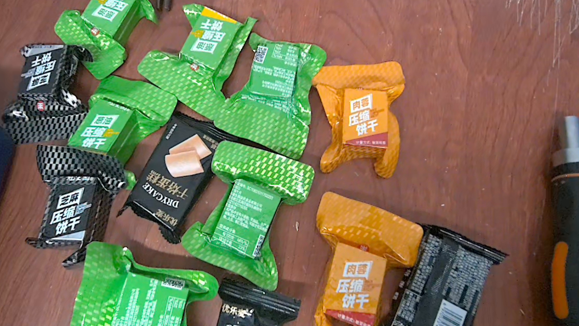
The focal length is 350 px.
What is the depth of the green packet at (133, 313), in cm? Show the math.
Physical size ≈ 6.9 cm
Edges: (75, 300), (186, 325)
Size in pixels = √((186 - 75)² + (325 - 300)²) = 114 px
Depth = focal length × physical size / size in pixels = 350 × 6.9 / 114 = 21.2 cm
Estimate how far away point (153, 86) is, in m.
0.261
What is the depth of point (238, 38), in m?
0.272
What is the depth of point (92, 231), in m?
0.232
